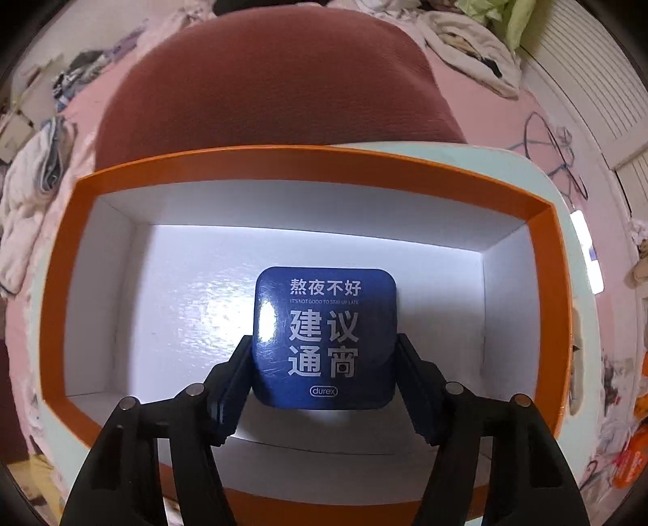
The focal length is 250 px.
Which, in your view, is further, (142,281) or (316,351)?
(142,281)

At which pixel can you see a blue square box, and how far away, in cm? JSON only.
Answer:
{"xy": [324, 336], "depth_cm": 10.2}

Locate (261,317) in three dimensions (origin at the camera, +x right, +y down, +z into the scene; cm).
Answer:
(-2.7, 1.9, 10.5)

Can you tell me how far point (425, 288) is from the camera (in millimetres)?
130

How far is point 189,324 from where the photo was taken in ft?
0.417

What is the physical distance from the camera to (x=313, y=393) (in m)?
0.098

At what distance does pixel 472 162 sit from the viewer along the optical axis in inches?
5.89

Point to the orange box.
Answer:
(284, 162)

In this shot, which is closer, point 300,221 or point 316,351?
point 316,351

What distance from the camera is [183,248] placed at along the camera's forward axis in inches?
5.38

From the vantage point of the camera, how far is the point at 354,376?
9.9 cm

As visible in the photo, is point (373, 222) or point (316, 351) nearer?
point (316, 351)

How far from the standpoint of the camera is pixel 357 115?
0.146 m

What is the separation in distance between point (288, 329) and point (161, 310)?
8.8 centimetres

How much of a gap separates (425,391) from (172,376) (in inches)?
5.31

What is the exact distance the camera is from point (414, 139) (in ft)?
0.520

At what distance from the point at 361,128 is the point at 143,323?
0.195 meters

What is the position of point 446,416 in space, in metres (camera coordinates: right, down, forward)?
(0.038, 0.043, 0.061)

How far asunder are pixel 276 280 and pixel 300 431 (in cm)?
8.3
